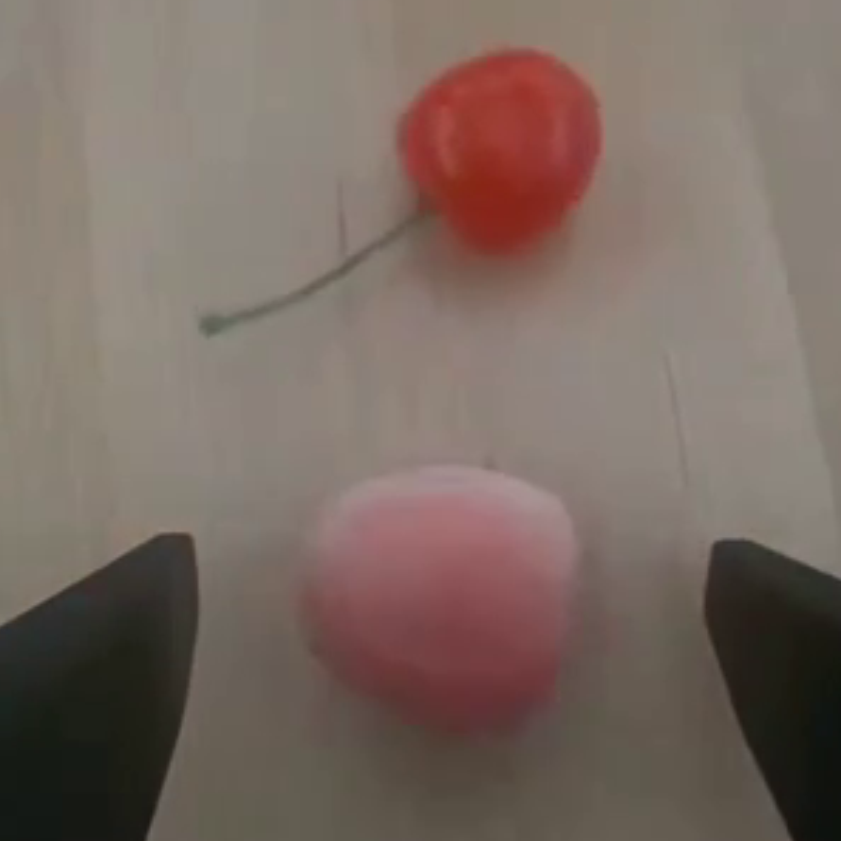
**Question:** Looking at the pink berry, how wide is it?
**Answer:** 3.0 centimetres

**Question:** The pink berry and the thin stem: which is further from the camera?
**Answer:** the thin stem

